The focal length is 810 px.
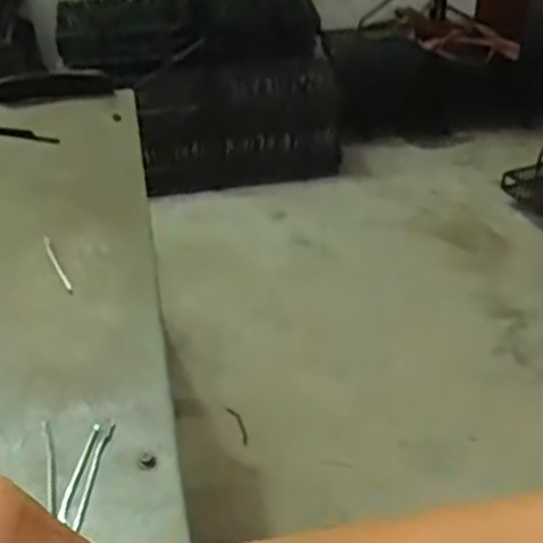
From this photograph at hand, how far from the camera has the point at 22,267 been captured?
77.0cm

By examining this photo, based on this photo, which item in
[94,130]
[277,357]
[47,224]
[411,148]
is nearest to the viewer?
[47,224]

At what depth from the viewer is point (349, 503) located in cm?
126.8

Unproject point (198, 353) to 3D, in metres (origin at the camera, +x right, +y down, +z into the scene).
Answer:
(-0.137, 0.155, 1.508)

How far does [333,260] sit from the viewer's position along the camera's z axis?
1.76 metres

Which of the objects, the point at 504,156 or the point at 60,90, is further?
the point at 504,156

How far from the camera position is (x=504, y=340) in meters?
1.55

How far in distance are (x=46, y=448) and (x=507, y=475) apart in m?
0.93

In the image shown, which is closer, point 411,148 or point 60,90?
point 60,90

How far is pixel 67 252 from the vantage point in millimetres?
793

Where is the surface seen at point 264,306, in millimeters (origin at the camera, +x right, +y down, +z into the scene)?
(-14, 70, 1599)

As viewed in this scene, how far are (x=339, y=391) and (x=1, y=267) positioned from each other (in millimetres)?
777

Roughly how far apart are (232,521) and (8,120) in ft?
2.19

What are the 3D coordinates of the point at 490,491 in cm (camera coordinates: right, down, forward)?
(35.8, 35.9, 129.6)

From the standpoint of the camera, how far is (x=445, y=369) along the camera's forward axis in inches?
57.73

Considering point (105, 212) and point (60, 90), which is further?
point (60, 90)

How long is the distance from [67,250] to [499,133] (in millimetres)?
1717

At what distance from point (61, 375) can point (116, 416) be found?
0.240 ft

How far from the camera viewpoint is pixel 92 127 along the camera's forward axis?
3.423 ft

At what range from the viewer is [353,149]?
2.26 m

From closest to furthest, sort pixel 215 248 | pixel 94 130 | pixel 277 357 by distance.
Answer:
pixel 94 130 < pixel 277 357 < pixel 215 248

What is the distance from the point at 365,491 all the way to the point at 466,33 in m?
1.52

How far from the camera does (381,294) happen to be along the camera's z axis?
66.24 inches
